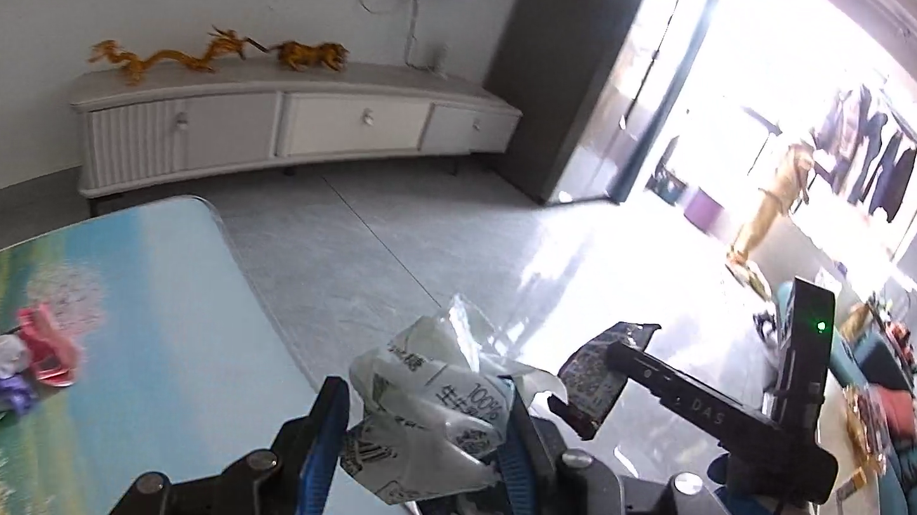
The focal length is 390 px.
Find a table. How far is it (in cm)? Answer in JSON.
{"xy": [184, 364], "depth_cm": 24.9}
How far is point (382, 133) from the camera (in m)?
1.368
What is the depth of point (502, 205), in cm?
172.9
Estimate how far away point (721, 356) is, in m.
1.439
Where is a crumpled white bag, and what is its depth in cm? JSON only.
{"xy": [432, 415], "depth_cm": 10.6}
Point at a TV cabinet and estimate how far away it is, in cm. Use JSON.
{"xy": [299, 123], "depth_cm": 112.4}
